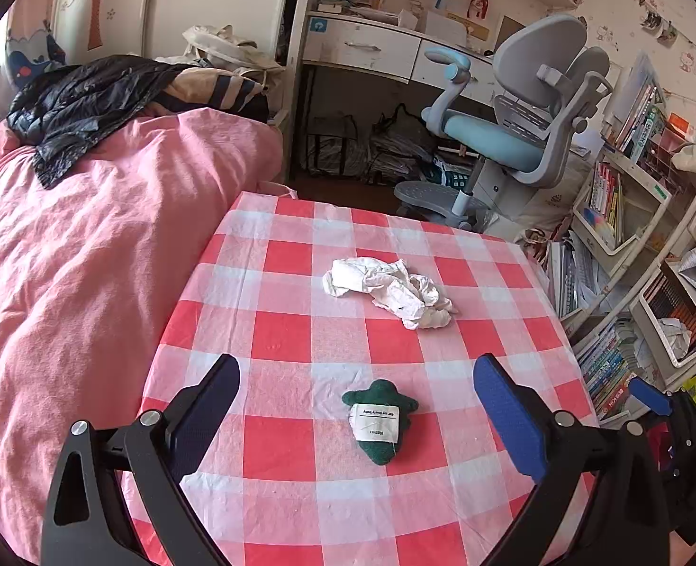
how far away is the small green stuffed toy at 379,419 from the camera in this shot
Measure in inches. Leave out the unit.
8.2
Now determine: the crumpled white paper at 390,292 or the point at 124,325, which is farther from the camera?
crumpled white paper at 390,292
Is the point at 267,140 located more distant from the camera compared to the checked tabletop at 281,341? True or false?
True
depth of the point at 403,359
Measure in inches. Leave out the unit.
11.0
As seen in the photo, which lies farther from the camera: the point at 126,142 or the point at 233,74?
point at 233,74
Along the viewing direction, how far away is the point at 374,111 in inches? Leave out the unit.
55.2
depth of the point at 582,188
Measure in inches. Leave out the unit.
28.1
